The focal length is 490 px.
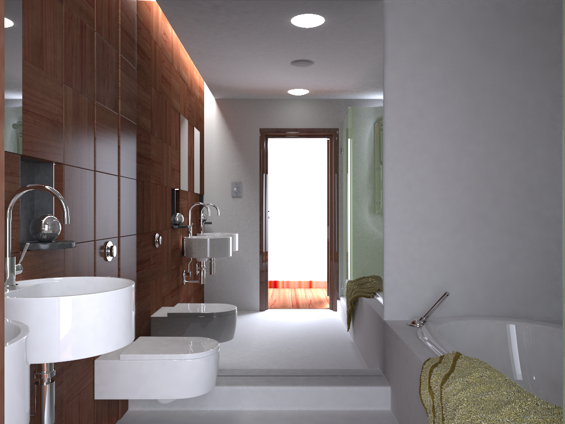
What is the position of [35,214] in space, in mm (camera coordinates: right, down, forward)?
(-968, 10, 1918)

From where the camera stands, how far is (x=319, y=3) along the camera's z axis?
2846 millimetres

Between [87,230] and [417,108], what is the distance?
75.8 inches

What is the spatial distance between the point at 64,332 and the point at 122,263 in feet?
4.49

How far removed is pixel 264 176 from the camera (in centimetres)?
285

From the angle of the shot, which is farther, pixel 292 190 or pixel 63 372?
pixel 292 190

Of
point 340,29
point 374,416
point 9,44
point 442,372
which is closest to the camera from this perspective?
point 9,44

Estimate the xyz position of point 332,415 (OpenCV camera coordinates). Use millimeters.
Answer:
(266, 1084, 2609)

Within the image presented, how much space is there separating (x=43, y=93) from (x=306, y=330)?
185 centimetres

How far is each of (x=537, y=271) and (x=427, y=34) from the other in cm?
153

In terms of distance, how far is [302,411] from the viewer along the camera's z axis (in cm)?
266

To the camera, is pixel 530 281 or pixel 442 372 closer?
pixel 442 372

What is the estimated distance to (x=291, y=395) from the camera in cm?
269

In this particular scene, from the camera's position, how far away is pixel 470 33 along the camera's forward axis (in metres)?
2.87

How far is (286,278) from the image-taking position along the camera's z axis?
2.84 metres

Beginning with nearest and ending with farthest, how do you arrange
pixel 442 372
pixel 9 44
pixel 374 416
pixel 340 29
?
pixel 9 44 → pixel 442 372 → pixel 374 416 → pixel 340 29

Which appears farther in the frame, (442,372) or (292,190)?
(292,190)

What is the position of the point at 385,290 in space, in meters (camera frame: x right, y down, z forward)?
(0.60, 0.46, 2.87)

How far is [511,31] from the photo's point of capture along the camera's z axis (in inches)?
113

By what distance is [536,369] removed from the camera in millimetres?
2575

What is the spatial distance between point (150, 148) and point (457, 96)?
5.97ft

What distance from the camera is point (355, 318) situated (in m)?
2.85

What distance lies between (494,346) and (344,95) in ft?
5.38
